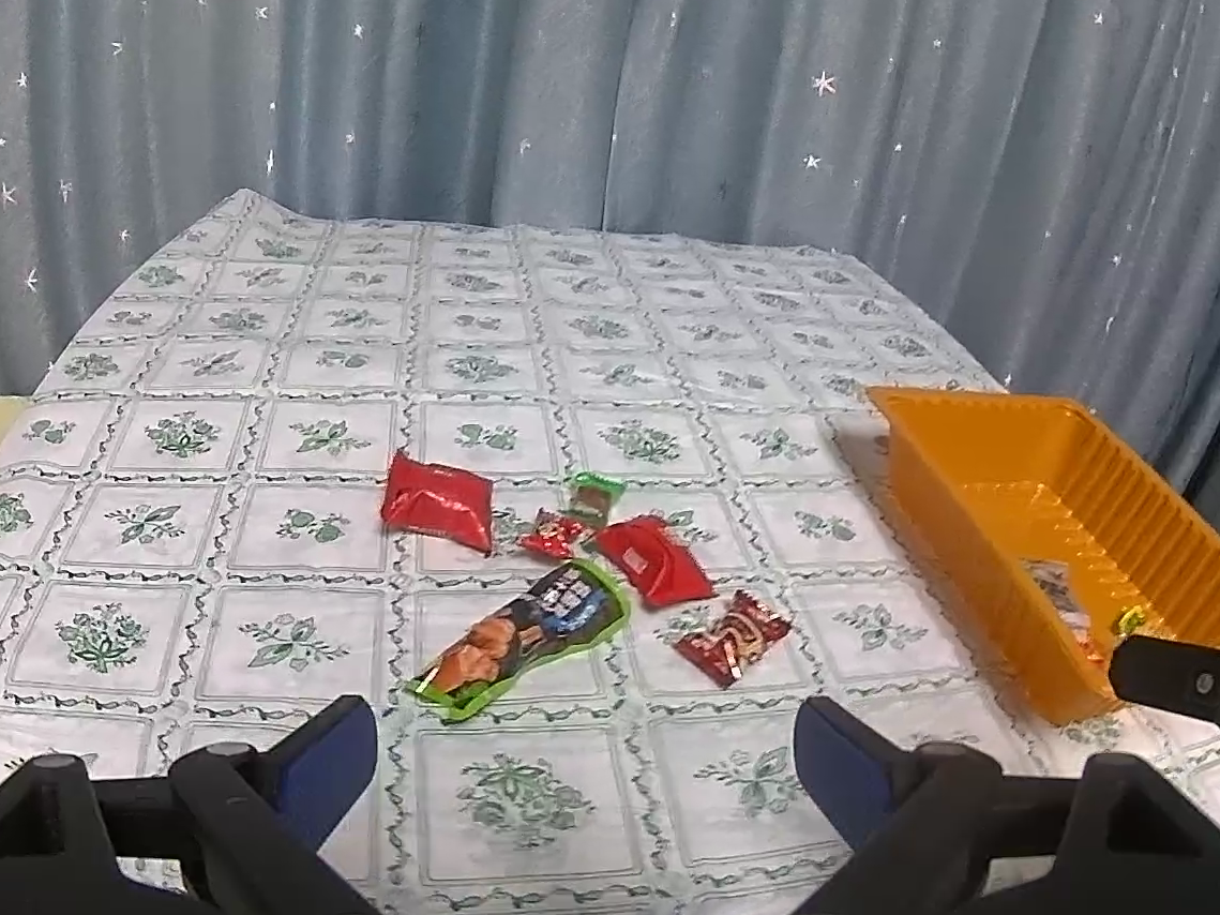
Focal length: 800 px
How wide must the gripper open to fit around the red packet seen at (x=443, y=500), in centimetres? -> 3.8 cm
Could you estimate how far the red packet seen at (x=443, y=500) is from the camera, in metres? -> Somewhere near 0.418 m.
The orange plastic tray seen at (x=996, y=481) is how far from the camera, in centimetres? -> 54.7 cm.
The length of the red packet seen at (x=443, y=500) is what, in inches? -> I'd put the red packet seen at (x=443, y=500) at 2.3 in.
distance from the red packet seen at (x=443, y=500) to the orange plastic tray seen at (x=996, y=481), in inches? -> 16.0 in or so.
